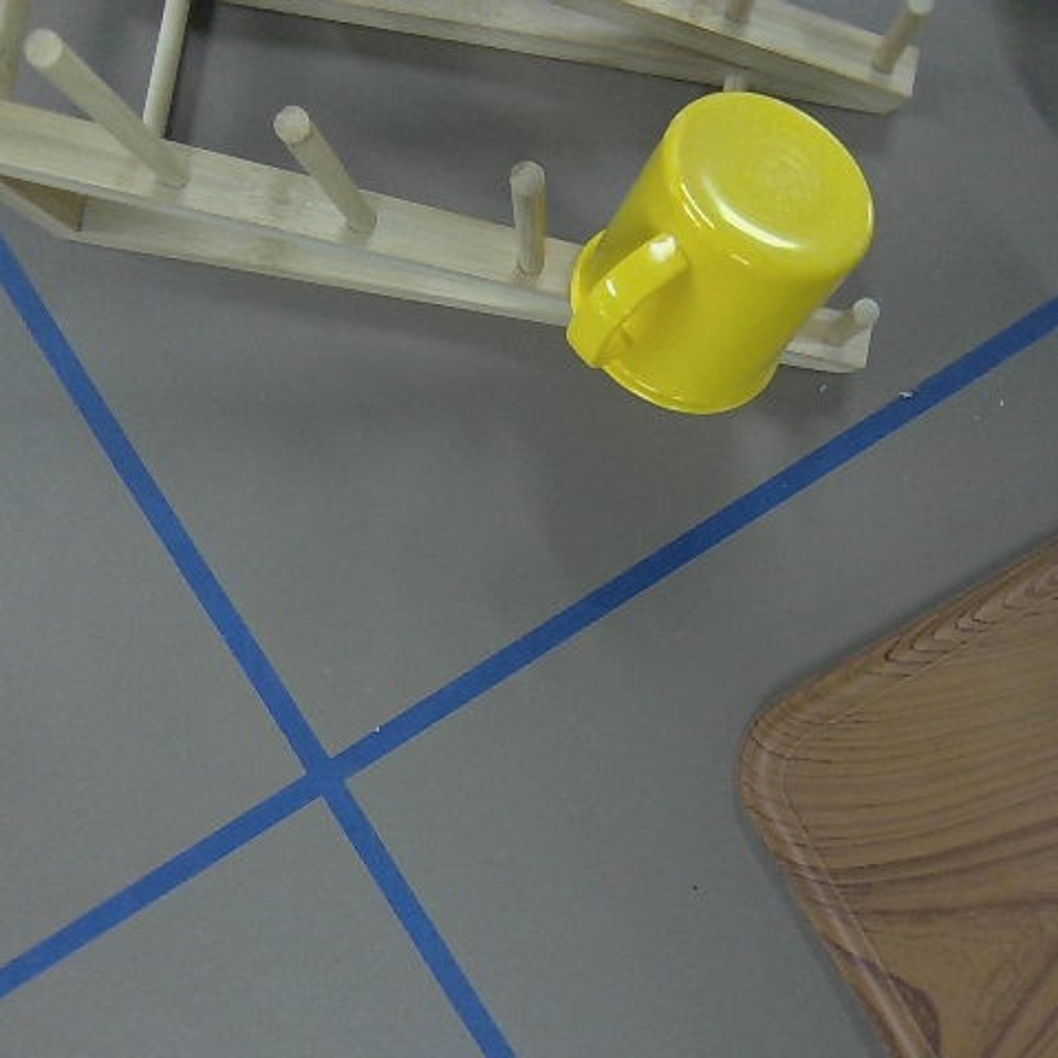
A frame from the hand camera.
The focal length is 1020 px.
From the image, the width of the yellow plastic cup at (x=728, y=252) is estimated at 2.5 inches.
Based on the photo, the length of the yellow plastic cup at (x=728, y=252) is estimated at 3.7 inches.
